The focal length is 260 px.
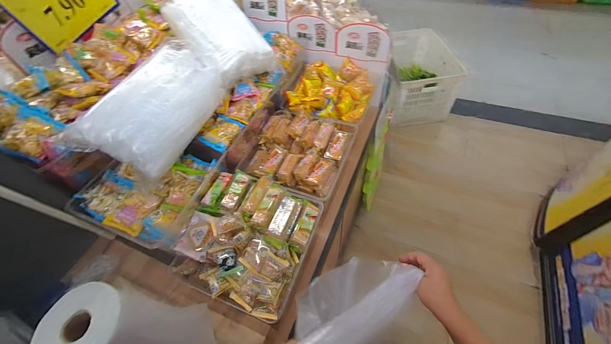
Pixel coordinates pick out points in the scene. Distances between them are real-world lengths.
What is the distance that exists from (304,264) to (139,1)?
3.756ft

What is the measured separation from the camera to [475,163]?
83.76 inches

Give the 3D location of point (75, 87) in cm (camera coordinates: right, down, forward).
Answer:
(-59.5, -21.8, 67.2)

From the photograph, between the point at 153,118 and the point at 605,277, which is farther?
the point at 605,277

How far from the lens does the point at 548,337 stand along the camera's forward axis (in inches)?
50.61

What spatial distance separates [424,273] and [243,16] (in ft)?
2.895

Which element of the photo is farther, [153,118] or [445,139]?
[445,139]

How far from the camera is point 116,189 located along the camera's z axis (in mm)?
681

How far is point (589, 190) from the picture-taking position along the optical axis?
4.321ft

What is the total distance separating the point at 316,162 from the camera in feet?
2.529

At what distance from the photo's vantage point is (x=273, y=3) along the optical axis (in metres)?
1.016

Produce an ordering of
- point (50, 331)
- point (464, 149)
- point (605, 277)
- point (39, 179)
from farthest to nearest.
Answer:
1. point (464, 149)
2. point (605, 277)
3. point (39, 179)
4. point (50, 331)

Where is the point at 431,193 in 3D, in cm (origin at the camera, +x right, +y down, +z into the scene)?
(88.4, 14.9, 182.4)

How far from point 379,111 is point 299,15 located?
0.499m

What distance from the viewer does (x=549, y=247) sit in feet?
4.761

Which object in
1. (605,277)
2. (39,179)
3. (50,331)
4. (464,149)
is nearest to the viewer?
(50,331)

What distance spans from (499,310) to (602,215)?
64.3 cm

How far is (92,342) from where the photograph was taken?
12.12 inches

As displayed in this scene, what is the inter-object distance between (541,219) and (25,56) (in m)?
2.440

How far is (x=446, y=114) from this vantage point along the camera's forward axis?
6.971 ft

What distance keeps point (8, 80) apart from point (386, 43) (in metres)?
1.325

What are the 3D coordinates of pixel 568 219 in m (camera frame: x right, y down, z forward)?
(1.392, 0.251, 1.376)

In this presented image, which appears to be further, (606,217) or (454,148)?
(454,148)
